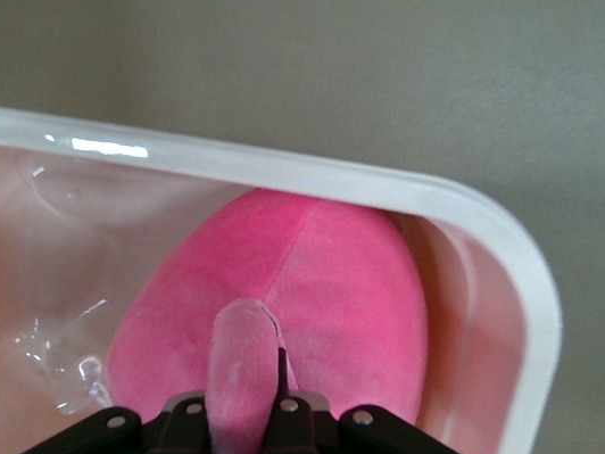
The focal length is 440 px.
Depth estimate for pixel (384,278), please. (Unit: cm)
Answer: Roughly 18.9 centimeters
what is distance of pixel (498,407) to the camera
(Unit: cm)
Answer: Roughly 17.2 centimeters
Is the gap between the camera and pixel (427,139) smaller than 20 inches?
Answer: Yes
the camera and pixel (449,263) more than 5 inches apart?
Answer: Yes
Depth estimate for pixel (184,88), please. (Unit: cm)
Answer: Roughly 28.7 centimeters
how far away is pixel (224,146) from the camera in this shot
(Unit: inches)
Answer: Roughly 6.1 inches
